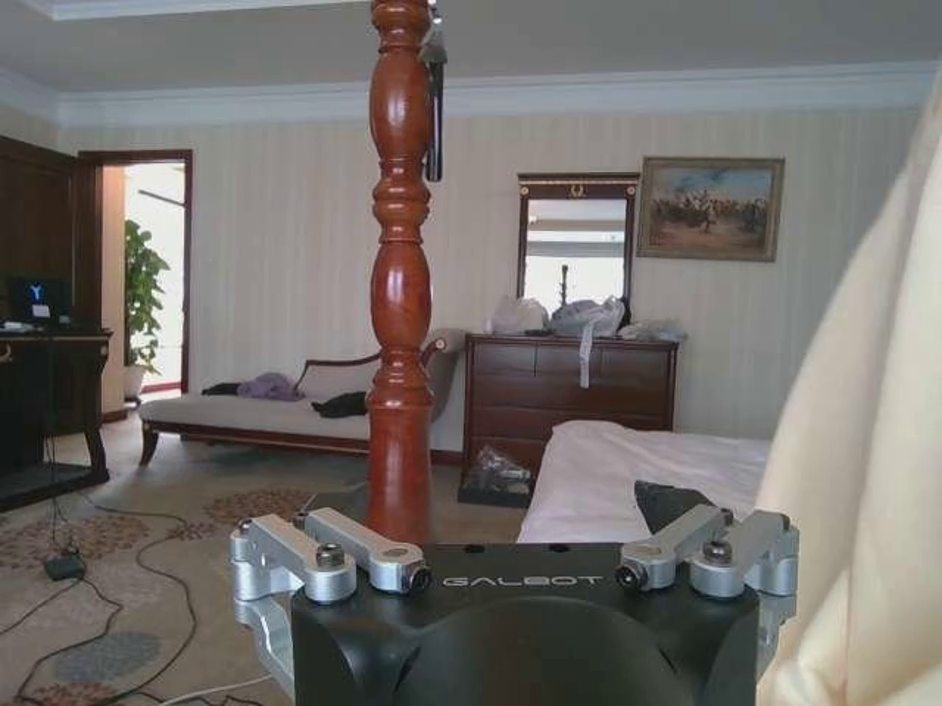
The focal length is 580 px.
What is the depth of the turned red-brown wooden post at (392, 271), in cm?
72.0
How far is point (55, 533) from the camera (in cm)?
236.1
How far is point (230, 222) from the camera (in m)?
4.114
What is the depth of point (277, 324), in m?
4.076
